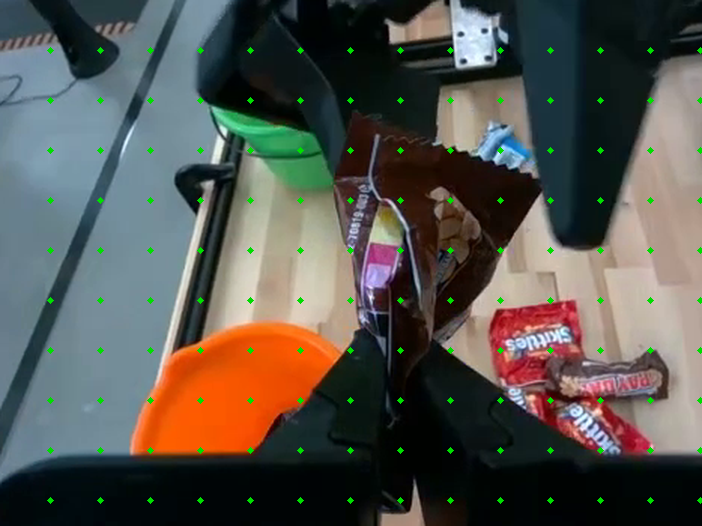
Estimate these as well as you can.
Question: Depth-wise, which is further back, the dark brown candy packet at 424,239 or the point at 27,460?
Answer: the point at 27,460

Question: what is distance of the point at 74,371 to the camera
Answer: 1.531 meters

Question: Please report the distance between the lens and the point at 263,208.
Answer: 0.591 meters

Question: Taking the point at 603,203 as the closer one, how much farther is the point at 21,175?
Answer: 2.010 meters

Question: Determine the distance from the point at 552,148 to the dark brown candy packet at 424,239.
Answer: 0.027 meters

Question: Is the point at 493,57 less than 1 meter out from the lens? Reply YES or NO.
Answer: YES

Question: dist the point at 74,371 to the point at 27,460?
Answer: 0.275 meters

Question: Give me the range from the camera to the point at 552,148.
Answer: 0.083 meters

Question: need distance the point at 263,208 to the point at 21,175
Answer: 2.029 meters

